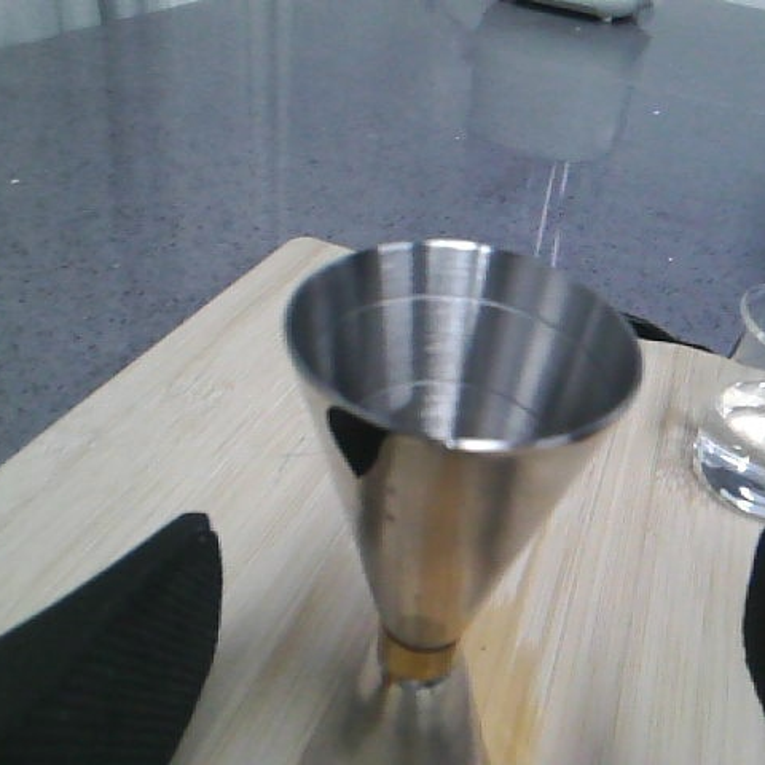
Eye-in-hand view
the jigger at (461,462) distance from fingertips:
1.2 inches.
